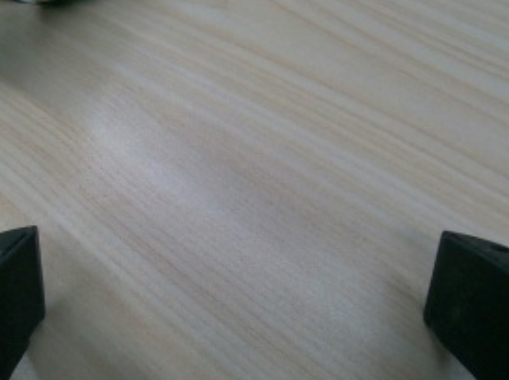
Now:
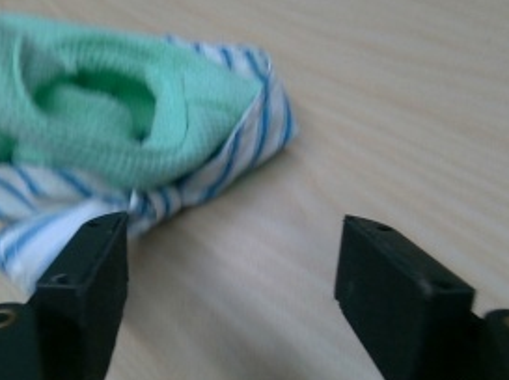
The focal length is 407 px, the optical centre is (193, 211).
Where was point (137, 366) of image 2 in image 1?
[41, 137]
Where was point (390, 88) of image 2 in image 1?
out of view
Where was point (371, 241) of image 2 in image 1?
on the gripper
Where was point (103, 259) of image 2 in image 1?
on the gripper
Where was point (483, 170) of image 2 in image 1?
out of view
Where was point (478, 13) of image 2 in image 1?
out of view
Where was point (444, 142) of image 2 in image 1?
out of view
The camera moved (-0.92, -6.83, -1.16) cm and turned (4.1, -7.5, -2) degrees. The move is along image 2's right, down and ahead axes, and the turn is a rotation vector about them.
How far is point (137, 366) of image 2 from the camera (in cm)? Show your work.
Same point in image 1: (41, 137)
Lens distortion: small
Corrected for the turn = (41, 137) rotated by (-4.1, 7.5, 2) degrees = (102, 165)
Disparity in y = 165 - 366 = -201 px
Pixels from centre = 165 - 211 = -46 px
Depth = (focal length * move down - pixels from centre * move ahead) / disparity = (407 * (-6.83) - (-46) * (-1.16)) / (-201) = (-2779.81 - 53.36) / (-201) = -2833.17 / (-201) = 14.1 cm
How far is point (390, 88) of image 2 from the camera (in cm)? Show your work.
Same point in image 1: out of view, so can't triangulate
Estimated depth ~ 19.6 cm
